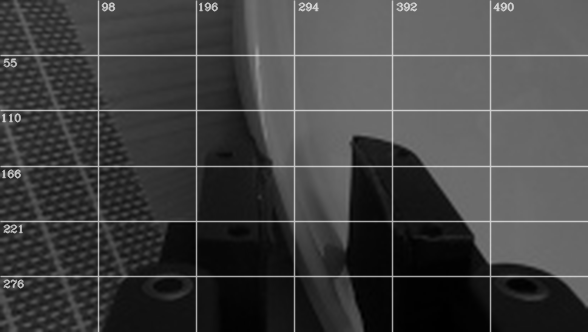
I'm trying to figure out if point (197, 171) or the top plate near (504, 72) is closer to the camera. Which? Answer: point (197, 171)
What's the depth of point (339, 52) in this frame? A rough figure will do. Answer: roughly 17 centimeters
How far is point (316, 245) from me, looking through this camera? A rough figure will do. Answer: roughly 10 centimeters
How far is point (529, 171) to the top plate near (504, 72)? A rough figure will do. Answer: roughly 3 centimeters
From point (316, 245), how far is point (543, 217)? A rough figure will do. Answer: roughly 12 centimeters
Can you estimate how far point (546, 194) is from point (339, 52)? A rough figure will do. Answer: roughly 9 centimeters
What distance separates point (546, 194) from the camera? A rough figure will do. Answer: roughly 20 centimeters
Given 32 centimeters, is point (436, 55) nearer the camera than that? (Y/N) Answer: Y
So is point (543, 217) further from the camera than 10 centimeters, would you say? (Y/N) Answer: Y
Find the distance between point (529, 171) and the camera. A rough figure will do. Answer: roughly 20 centimeters
